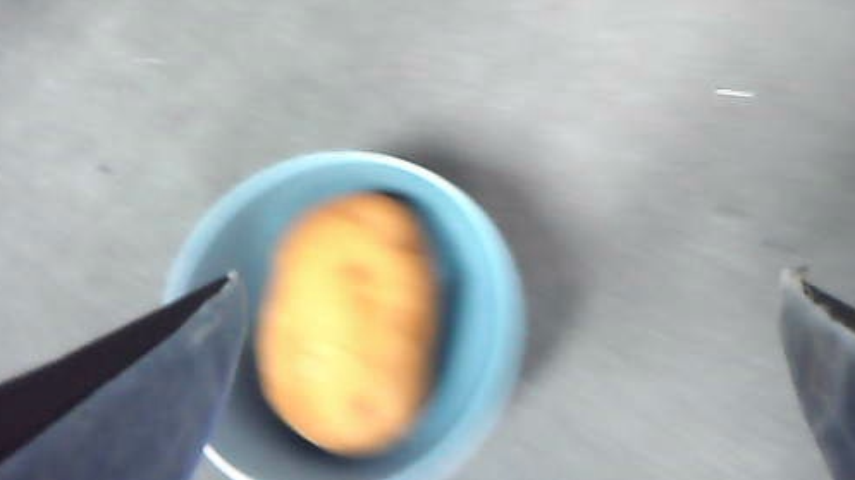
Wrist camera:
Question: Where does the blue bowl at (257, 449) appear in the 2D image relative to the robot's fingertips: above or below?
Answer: below

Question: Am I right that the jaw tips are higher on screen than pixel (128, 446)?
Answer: yes

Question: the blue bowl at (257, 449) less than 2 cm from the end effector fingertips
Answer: no

